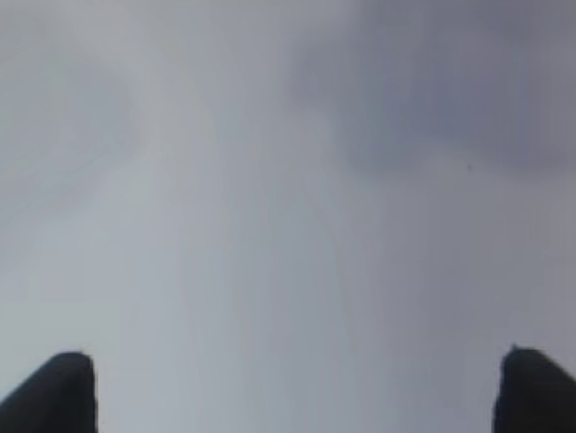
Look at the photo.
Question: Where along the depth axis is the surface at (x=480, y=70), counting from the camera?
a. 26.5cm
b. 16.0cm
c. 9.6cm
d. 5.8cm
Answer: a

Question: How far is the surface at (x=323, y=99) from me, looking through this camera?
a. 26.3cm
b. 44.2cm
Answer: a

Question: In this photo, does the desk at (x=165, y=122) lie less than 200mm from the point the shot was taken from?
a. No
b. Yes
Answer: a

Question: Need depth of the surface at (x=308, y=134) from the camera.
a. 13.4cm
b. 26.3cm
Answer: b

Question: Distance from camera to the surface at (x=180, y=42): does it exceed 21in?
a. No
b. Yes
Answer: a

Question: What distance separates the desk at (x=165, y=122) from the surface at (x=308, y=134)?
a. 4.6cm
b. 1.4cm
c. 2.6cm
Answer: a

